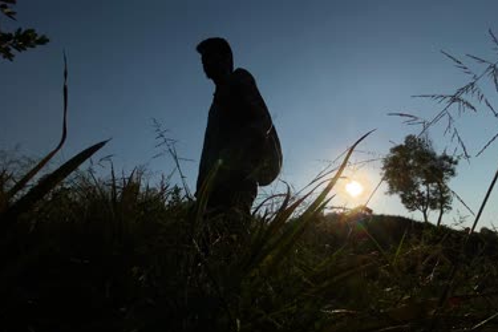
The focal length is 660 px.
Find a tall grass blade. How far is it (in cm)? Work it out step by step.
Position in the image: (311, 210)
Endpoints: (267, 270), (375, 129)
Size in pixels = sqrt((375 - 267)^2 + (270 - 129)^2) = 178 px
Real size ≈ 53.7 cm
Distance from the camera = focal length * real size / size in pixels = 660 * 53.7 / 178 = 199.1 cm
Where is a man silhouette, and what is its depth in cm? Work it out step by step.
Position in the image: (231, 133)
Endpoints: (223, 39), (234, 214)
Size in pixels = sqrt((234 - 223)^2 + (214 - 39)^2) = 175 px
Real size ≈ 95.4 cm
Distance from the camera = focal length * real size / size in pixels = 660 * 95.4 / 175 = 359.8 cm
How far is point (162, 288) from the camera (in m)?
1.820
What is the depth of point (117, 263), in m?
1.945
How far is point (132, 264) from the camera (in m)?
1.939
